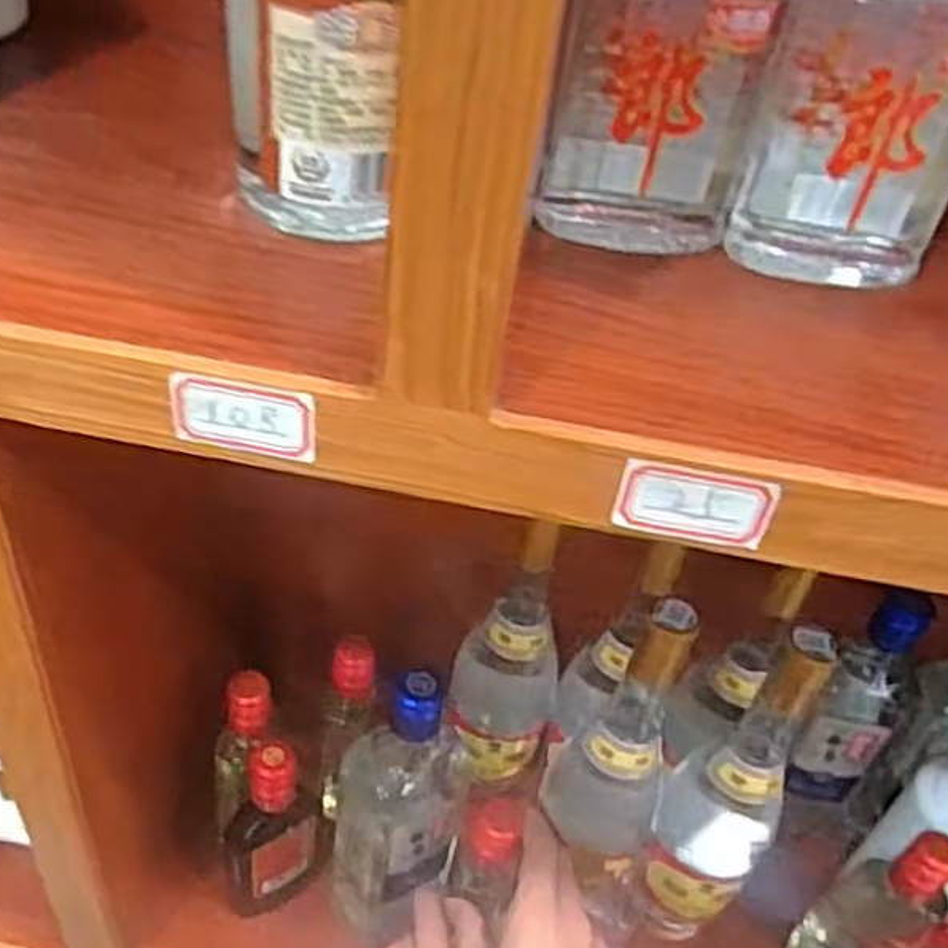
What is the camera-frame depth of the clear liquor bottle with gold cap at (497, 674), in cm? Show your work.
Edges: (543, 521), (475, 792)
Actual size parallel to the image plane ≈ 19.2 cm
Size in pixels = √((543 - 475)² + (792 - 521)²) = 279 px
Focal length ≈ 1000 px
Depth = focal length × actual size / size in pixels = 1000 × 19.2 / 279 = 68.8 cm
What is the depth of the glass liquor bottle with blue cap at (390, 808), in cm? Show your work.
Edges: (398, 677), (397, 937)
Actual size parallel to the image plane ≈ 15.6 cm
Size in pixels = √((398 - 397)² + (937 - 677)²) = 260 px
Depth = focal length × actual size / size in pixels = 1000 × 15.6 / 260 = 60.0 cm
